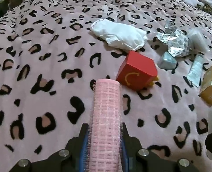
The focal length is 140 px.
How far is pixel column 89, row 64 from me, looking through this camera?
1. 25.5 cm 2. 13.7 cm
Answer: 1.
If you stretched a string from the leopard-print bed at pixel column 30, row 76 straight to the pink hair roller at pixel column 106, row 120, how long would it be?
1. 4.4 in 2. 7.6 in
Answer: 2.
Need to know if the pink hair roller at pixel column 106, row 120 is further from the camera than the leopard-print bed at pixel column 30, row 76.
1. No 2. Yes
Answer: 1.
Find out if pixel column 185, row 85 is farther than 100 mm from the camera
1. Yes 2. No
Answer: 1.
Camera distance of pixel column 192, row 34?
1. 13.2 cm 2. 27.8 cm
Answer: 2.
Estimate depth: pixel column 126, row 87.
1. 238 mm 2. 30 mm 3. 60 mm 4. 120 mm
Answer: 1.
